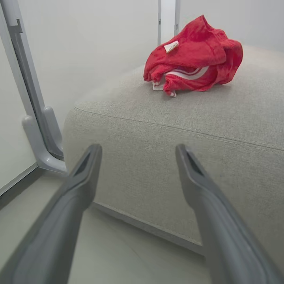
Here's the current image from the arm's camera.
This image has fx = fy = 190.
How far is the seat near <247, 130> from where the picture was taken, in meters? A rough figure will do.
It's 0.27 meters away.
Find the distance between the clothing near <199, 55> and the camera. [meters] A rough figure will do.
It's roughly 0.32 meters from the lens.
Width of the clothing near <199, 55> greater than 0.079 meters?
yes
